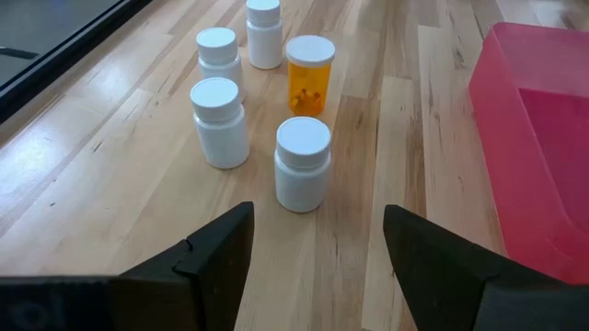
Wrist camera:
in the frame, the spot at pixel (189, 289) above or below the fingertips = below
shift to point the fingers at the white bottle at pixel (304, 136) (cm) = left 0.6, then up 0.9
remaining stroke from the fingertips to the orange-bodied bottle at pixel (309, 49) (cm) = 19.0
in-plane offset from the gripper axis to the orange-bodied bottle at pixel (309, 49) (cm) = right 0.1, then up 6.5
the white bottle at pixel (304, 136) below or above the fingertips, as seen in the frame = above
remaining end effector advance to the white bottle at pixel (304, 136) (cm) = 9.3
